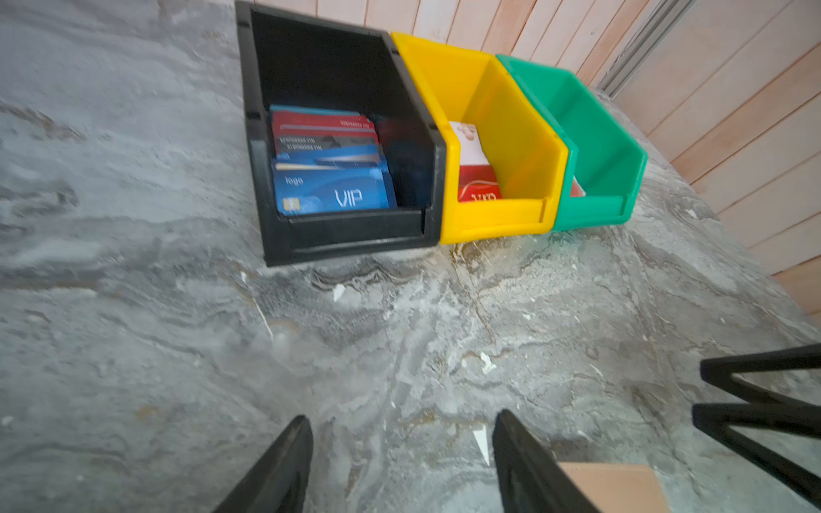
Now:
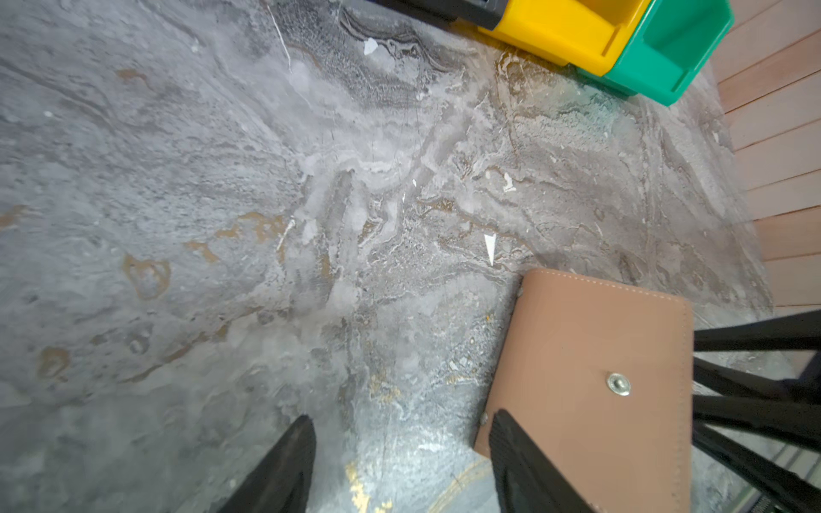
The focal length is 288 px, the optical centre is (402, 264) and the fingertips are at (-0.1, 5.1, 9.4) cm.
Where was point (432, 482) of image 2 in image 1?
out of view
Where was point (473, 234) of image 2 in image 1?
[461, 436]
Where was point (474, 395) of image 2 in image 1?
out of view
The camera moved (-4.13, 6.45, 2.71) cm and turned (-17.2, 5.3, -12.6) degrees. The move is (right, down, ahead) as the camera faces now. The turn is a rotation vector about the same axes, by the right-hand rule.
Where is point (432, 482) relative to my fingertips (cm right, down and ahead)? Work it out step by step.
In image 1: out of view, so can't triangulate
Depth: about 14.0 cm
Right of the camera: about 1.5 cm
Down from the camera: about 9.9 cm
From the fingertips = (right, down, depth) - fingertips = (1.5, 9.9, 14.0) - (-0.1, 5.1, 9.4) = (1.6, 4.8, 4.6) cm
Between the fingers? no
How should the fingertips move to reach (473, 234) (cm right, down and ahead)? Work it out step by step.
In image 1: (461, 436)
Lens distortion: small, but non-square pixels can throw off triangulation
Depth: about 17.8 cm
Right of the camera: about 4.4 cm
Down from the camera: about -1.7 cm
From the fingertips = (right, down, depth) - fingertips = (4.4, -1.7, 17.8) - (-0.1, 5.1, 9.4) = (4.5, -6.8, 8.4) cm
Between the fingers? no
